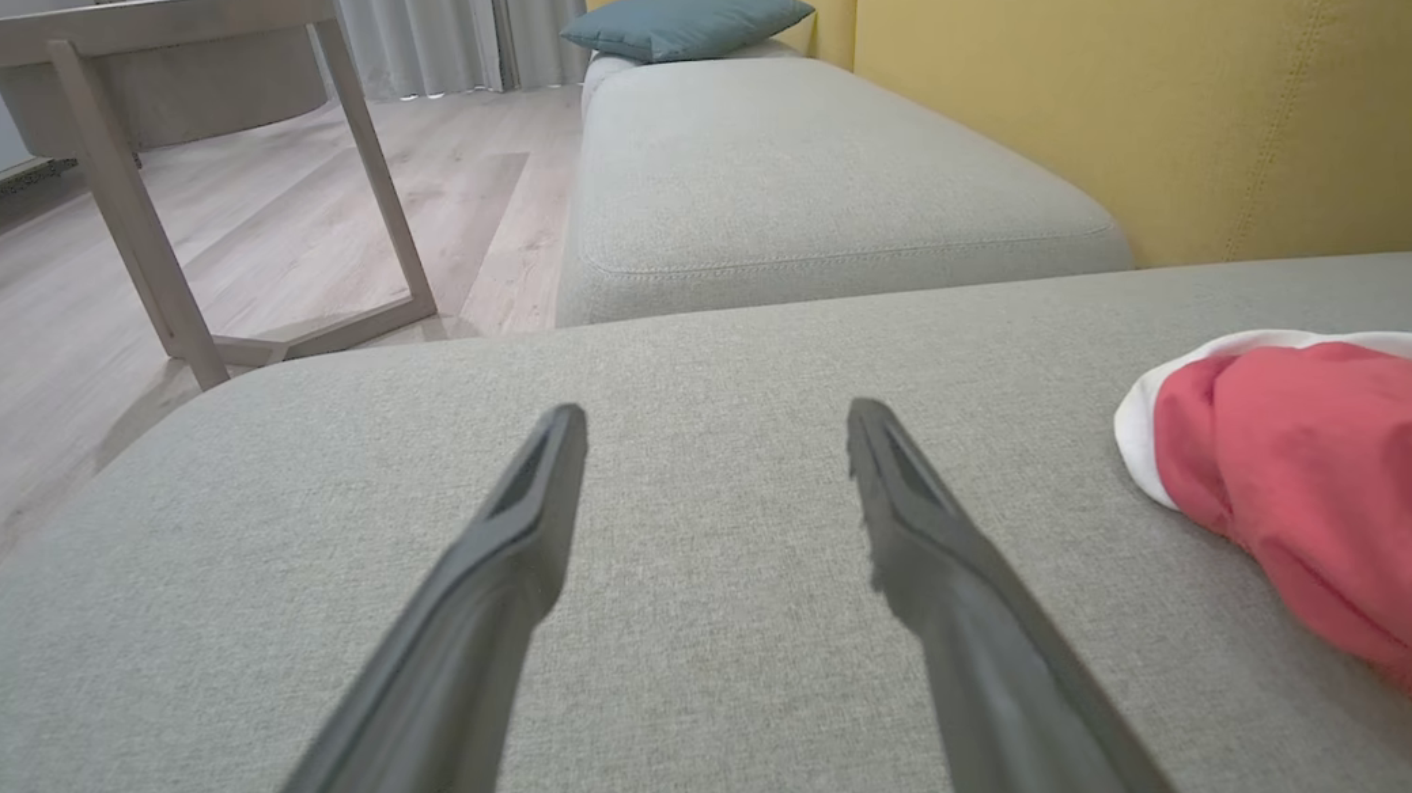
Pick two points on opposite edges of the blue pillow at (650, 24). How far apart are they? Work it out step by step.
Real size ≈ 66.2 cm
Endpoints: (561, 32), (812, 11)
Size in the image = √((812 − 561)² + (32 − 11)²) = 252 px
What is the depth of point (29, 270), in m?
1.578
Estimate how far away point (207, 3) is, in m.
0.718
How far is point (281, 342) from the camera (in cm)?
110.6
